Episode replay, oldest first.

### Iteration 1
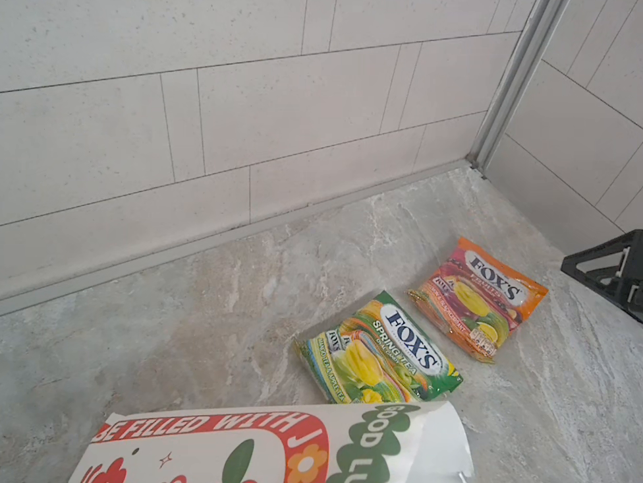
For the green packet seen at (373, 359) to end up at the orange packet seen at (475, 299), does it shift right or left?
right


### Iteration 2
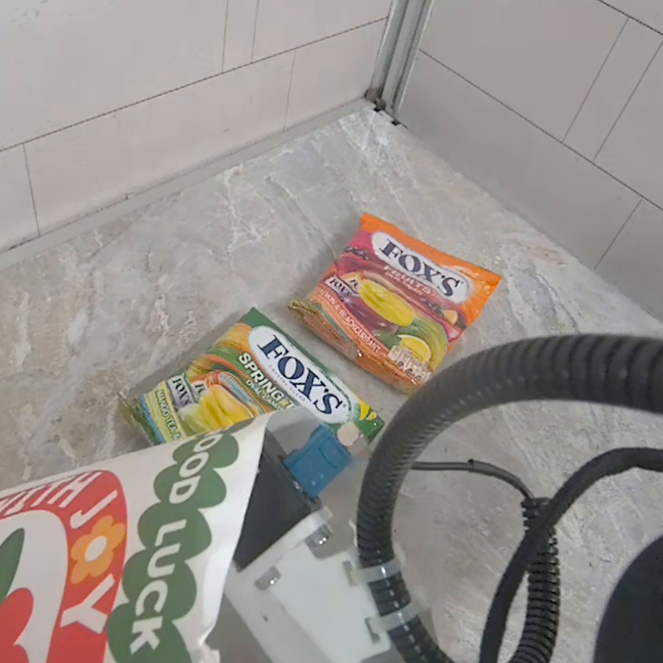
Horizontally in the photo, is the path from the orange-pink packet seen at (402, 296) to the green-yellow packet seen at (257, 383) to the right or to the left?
left

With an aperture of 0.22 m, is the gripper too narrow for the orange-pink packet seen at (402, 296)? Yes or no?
no

